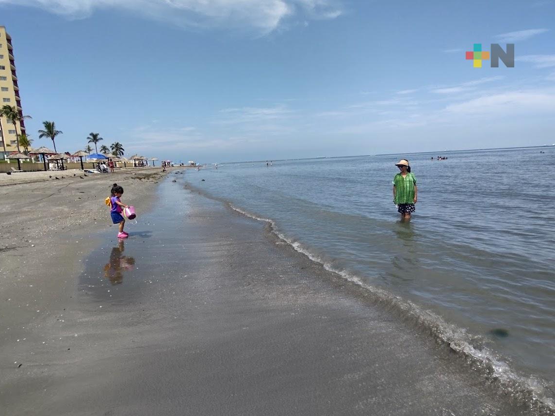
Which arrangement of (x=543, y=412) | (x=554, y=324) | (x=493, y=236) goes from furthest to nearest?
(x=493, y=236) → (x=554, y=324) → (x=543, y=412)

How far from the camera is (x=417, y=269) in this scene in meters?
6.42

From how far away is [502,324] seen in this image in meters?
4.19

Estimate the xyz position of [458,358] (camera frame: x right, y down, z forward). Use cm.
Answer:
(201, 167, 347)

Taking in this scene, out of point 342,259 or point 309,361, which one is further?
point 342,259

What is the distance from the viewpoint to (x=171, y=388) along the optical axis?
3016 millimetres

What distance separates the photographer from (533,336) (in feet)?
12.7

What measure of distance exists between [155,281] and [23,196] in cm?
2033

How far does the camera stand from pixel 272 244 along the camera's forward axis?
8.98m

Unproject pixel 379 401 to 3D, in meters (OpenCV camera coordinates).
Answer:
(0.92, 1.76, 2.82)

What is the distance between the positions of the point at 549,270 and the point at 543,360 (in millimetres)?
3608

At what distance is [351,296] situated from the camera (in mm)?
5184

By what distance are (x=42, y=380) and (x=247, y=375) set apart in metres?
2.04

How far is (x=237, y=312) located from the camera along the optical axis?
4636 mm

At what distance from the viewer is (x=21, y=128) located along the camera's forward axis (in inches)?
2944

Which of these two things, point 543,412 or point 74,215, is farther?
point 74,215

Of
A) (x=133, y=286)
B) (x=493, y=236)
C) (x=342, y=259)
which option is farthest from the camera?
(x=493, y=236)

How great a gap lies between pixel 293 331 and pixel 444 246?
5.73m

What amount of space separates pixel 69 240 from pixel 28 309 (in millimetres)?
5008

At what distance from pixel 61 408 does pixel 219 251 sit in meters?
5.43

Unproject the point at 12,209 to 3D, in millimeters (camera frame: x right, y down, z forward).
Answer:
(-12566, 86, 14788)

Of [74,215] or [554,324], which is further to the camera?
[74,215]

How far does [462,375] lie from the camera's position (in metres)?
3.19
